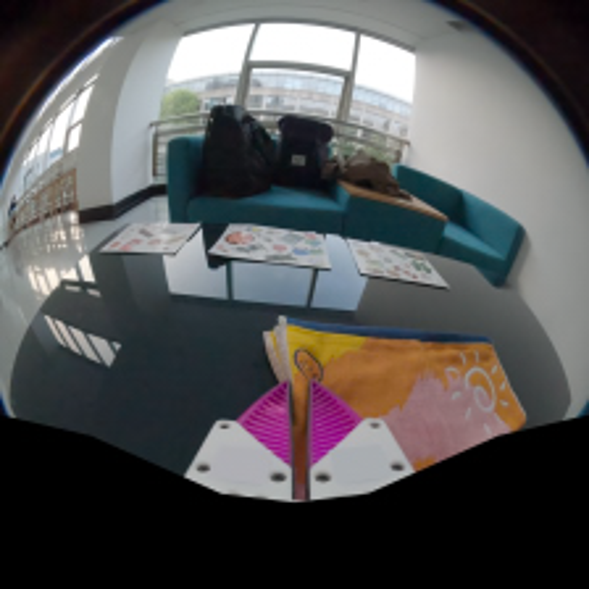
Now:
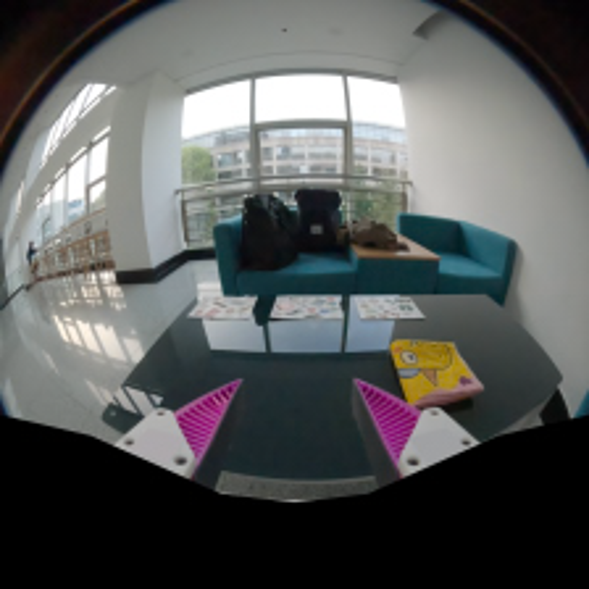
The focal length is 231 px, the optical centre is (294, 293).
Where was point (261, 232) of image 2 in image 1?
[227, 149]
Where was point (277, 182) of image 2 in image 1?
[262, 119]
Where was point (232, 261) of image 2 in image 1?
[186, 184]
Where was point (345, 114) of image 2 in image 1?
[350, 67]
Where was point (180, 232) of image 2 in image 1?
[148, 166]
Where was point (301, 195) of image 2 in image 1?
[285, 122]
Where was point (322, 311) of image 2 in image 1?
[296, 252]
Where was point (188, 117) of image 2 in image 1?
[179, 56]
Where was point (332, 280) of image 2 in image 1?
[312, 218]
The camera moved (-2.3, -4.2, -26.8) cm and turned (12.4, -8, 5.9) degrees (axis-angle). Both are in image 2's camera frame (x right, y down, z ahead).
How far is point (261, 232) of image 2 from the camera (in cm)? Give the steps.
In image 1: (227, 149)
Lens distortion: too large to triangulate
Depth by eye ≈ 107.2 cm
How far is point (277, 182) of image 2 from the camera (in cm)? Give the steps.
In image 1: (262, 119)
Lens distortion: too large to triangulate
Depth by eye ≈ 289.3 cm
